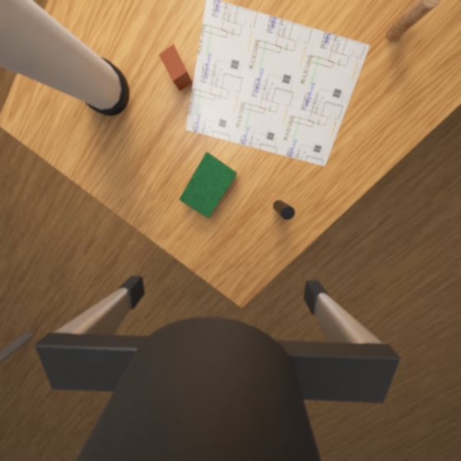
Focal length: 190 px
**I want to touch the block at (175,67). How should I move, in my own frame?**
Left by 96 mm, up by 231 mm, forward by 286 mm.

**Compute the lateral displacement of the sponge at (207,185) from the center of the fingertips.**
Left by 50 mm.

**how should u move the fingers to reach the sheet of paper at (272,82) (side, height, depth)**
Right by 73 mm, up by 224 mm, forward by 330 mm.

**What lateral and vertical jog brings the TCP onto the line toward the spot at pixel (357,140)?**
Right by 251 mm, up by 124 mm.

**sideways move needed to align with the spot at pixel (202,176)?**
Left by 61 mm.

**Guess how far the spot at pixel (357,140) is from the lens.**
384 mm.

